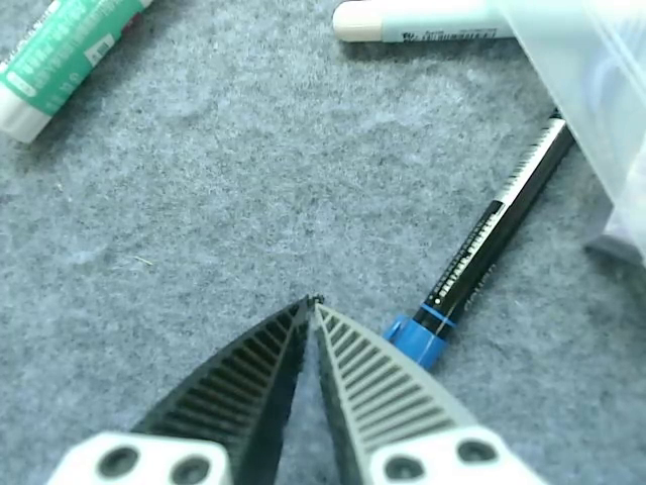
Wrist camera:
If I drew a straight line from the glue stick at 61,57 to the spot at 108,61, how long would it be?
[1] 3.4 inches
[2] 1.9 inches
[3] 1.1 inches
[4] 0.6 inches
Answer: [4] 0.6 inches
How far away from the viewer does the white marker at 434,21 sit?
[1] 5.2 inches
[2] 7.7 inches
[3] 3.5 inches
Answer: [1] 5.2 inches
How far is the white marker at 434,21 located from the black pen at 483,253?
[1] 5.6 inches
[2] 2.7 inches
Answer: [2] 2.7 inches
Depth to the spot at 117,206, please.
[1] 3.1 inches
[2] 5.7 inches
Answer: [2] 5.7 inches
From where this photo was taken, how far away is the glue stick at 61,57?
[1] 10.0 inches
[2] 18.6 inches
[3] 34.8 inches
[4] 5.3 inches
Answer: [4] 5.3 inches
Depth check: is the spot at 63,199 in front of the black pen at 483,253 from the camera's point of view?
[1] No
[2] Yes
Answer: [1] No
Camera distance of the spot at 247,90?
[1] 28.6 inches
[2] 16.7 inches
[3] 9.8 inches
[4] 5.7 inches
Answer: [4] 5.7 inches
What's the distance from my viewpoint to the spot at 108,61?
[1] 1.3 inches
[2] 2.8 inches
[3] 12.4 inches
[4] 5.9 inches
Answer: [4] 5.9 inches
